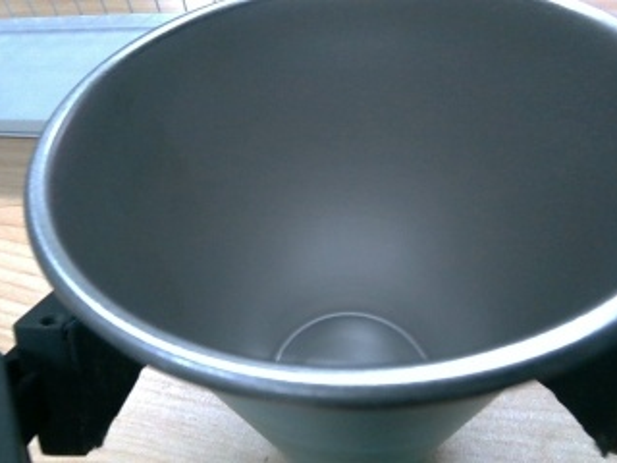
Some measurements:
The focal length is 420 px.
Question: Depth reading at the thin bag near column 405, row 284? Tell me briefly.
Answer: This image doesn't seem to have a thin bag in it.

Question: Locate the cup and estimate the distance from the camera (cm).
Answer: column 349, row 193, 11.8 cm

